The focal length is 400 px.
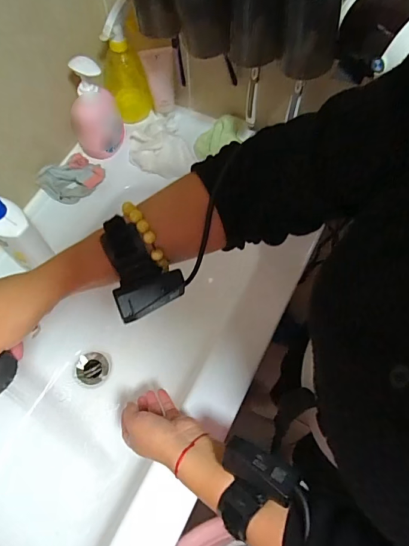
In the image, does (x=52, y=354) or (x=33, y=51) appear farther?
(x=52, y=354)

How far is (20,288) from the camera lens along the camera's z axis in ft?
1.192

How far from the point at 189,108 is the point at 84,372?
0.528 metres

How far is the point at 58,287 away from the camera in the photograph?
37.2 centimetres

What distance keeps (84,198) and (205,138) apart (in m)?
0.246

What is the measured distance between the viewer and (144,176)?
0.717 metres

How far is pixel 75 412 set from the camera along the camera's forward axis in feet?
2.196

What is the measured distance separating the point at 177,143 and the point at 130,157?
0.090 m

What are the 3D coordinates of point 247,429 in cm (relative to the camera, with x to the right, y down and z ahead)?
(12.1, 47.2, 120.3)

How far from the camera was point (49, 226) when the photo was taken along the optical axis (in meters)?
0.676

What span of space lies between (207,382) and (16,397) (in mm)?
323

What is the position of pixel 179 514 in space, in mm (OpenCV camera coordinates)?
(-37, 324, 531)

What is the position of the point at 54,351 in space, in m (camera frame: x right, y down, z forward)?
(-0.270, 0.139, 0.687)

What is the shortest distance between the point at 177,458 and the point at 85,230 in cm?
42.7

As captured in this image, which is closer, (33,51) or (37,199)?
(33,51)

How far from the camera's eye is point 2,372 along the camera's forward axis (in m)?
0.396

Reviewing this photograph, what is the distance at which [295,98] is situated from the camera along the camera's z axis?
0.567 metres

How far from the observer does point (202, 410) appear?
568 millimetres

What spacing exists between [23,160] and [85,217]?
13.8 centimetres

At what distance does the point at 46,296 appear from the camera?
0.368m
